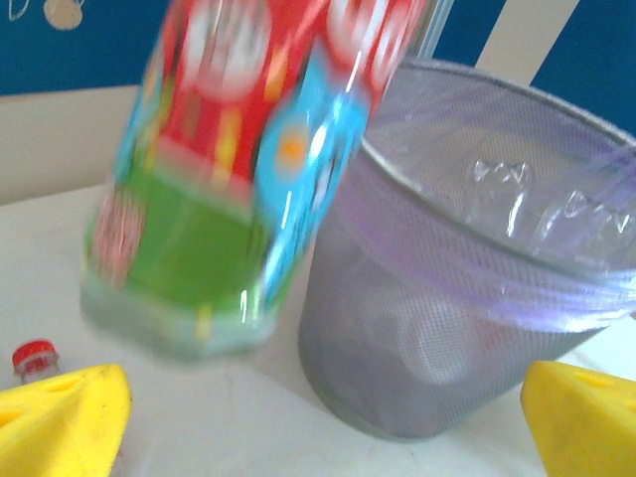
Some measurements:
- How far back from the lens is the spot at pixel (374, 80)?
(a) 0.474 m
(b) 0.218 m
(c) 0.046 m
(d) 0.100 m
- (d) 0.100 m
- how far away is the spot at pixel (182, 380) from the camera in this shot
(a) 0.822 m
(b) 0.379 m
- (b) 0.379 m
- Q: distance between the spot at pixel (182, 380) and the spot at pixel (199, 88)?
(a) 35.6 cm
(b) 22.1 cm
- (a) 35.6 cm
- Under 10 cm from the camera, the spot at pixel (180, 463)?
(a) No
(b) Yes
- (a) No
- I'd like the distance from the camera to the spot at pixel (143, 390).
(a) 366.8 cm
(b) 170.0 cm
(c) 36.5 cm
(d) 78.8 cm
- (c) 36.5 cm
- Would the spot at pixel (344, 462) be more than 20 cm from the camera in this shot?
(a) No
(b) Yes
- (b) Yes
